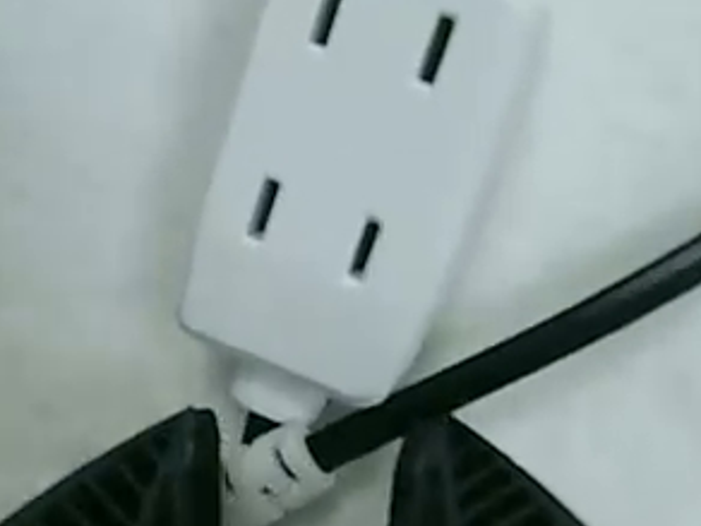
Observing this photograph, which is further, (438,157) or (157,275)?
(157,275)

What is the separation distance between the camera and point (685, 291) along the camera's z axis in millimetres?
133

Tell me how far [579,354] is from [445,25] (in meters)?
0.044

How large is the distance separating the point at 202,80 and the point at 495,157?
4.1 centimetres

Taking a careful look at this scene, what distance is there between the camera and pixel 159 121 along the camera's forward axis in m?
0.149

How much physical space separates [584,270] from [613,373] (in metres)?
0.013

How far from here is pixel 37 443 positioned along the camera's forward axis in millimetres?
156

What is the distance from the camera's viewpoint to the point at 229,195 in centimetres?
13.5

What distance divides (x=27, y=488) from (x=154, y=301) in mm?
35

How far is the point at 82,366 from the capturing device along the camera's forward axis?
15.4 cm

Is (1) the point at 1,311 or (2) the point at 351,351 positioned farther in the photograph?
(1) the point at 1,311

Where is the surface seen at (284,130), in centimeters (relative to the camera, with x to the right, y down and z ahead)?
(-0.8, -1.6, 13.3)

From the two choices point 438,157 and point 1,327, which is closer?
point 438,157

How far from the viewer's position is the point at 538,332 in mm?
135

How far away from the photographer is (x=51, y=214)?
153 mm

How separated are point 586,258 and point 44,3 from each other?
82mm

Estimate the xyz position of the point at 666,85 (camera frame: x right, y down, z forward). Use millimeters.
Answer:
(37, -21, 133)

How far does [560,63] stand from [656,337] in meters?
0.035

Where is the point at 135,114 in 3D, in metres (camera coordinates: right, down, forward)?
(-0.030, -0.021, 0.150)

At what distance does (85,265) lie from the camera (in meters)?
0.153

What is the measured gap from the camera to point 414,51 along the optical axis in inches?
5.06
